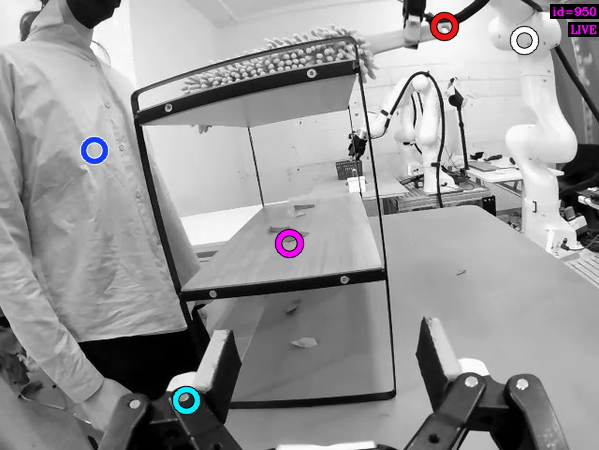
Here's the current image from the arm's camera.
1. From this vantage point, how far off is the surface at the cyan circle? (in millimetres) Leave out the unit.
94
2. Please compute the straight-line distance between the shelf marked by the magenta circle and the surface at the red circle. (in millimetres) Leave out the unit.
392
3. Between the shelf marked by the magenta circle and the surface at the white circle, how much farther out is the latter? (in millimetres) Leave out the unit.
236
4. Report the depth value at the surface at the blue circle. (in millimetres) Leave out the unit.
419
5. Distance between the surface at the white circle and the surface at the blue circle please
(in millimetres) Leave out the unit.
988
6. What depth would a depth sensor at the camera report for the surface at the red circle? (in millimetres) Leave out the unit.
410
